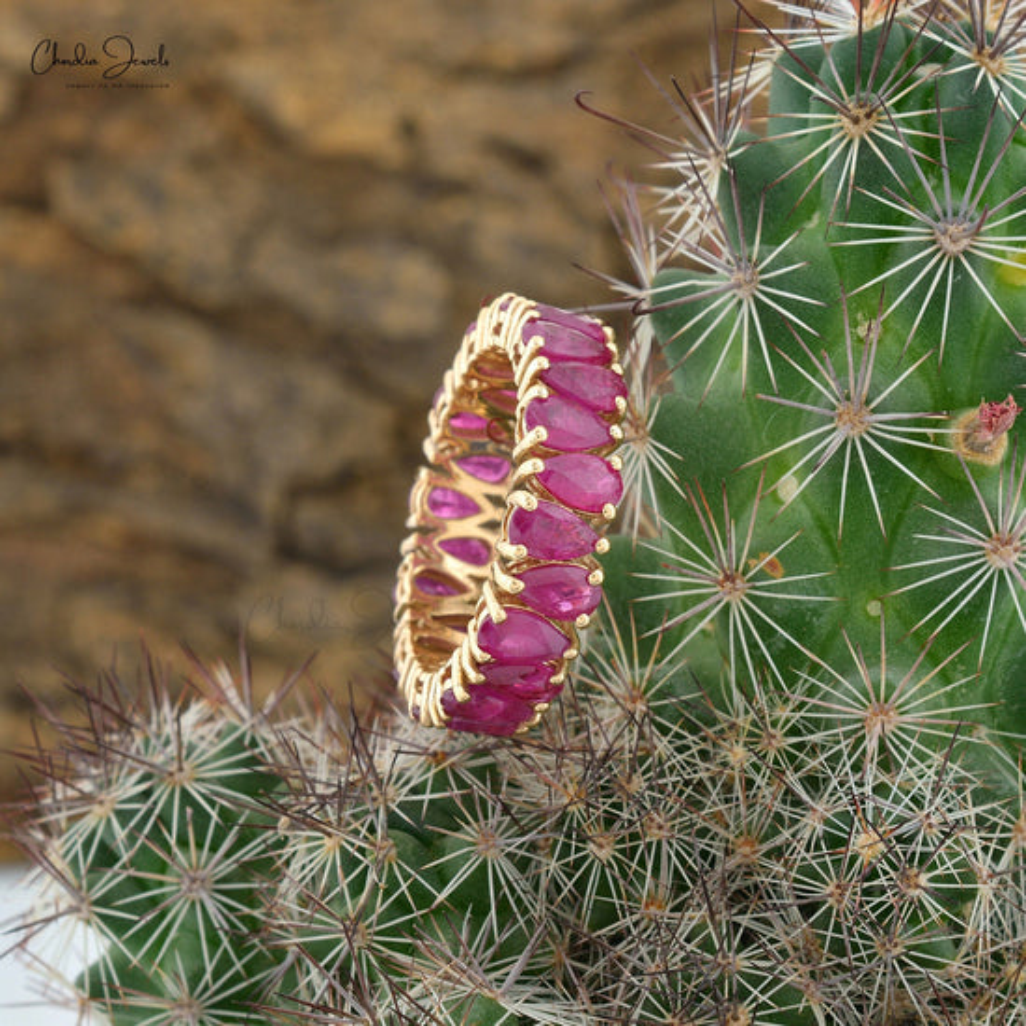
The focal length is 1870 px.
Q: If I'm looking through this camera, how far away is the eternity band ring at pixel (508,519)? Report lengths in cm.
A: 9.3
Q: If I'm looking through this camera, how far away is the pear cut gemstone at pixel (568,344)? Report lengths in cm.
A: 9.5
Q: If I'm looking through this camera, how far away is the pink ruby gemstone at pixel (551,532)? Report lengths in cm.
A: 9.2
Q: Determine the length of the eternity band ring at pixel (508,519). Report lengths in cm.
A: 2.2
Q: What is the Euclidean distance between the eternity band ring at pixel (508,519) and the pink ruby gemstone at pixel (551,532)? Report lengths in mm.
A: 2
